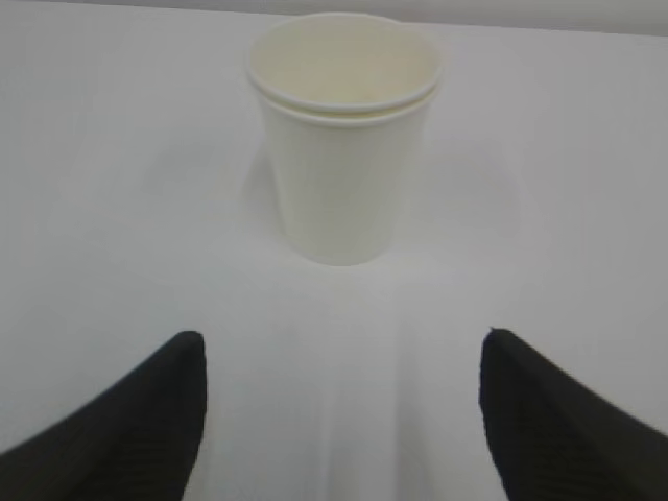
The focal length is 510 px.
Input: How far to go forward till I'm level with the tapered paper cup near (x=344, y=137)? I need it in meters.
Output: 0.072
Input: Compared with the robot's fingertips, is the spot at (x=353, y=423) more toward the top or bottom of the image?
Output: bottom
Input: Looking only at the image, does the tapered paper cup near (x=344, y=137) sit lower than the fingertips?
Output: no
